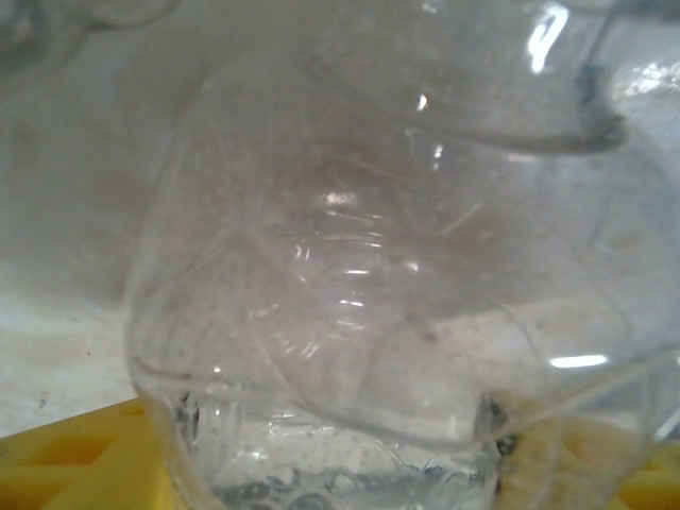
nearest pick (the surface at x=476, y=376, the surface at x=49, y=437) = the surface at x=49, y=437
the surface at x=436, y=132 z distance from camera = 3.1 inches
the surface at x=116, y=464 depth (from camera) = 2.4 inches
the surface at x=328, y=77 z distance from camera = 2.8 inches
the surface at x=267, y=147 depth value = 3.2 inches
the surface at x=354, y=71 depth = 2.8 inches
